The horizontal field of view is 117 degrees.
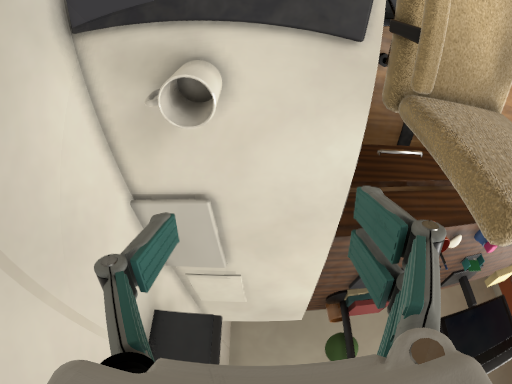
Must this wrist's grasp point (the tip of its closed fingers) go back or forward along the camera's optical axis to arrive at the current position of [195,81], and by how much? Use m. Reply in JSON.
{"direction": "forward", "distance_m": 0.274}

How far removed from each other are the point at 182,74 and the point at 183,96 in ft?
0.379

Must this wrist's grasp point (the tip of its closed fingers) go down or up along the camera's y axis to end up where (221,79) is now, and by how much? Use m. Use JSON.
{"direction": "up", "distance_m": 0.216}

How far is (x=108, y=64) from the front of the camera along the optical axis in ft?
1.212

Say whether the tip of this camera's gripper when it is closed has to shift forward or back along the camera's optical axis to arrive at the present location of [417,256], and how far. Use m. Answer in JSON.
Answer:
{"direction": "back", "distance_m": 0.065}

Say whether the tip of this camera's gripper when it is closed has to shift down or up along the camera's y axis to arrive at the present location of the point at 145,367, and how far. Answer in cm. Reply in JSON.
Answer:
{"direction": "down", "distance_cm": 1.8}

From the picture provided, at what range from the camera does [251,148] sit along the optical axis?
0.513m

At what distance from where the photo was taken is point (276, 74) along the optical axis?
0.401m

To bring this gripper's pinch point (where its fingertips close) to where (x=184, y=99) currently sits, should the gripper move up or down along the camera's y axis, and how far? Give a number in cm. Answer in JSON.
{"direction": "up", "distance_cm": 19.0}

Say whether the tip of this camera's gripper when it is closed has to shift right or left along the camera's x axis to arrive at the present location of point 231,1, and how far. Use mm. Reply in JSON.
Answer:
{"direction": "left", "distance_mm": 41}

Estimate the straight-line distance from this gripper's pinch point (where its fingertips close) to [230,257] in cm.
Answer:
72.1

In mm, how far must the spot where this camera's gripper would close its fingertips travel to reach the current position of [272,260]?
733

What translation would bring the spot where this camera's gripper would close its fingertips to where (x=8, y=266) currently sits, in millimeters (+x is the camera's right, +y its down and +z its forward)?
(-346, 81, 83)

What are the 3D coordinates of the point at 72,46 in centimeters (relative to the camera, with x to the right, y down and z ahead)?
(-34.7, -27.5, 32.5)

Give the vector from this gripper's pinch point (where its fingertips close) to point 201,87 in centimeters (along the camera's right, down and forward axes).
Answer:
(-10.2, -20.8, 28.3)

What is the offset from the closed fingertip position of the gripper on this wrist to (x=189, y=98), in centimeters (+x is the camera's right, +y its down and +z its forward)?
(-12.7, -19.4, 29.7)

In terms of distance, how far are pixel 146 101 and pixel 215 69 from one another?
0.413ft

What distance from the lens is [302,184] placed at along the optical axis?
22.94 inches

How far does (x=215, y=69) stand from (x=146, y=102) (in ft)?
0.415

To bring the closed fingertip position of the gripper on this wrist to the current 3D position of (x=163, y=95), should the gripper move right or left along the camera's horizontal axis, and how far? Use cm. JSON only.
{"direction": "left", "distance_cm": 14.7}
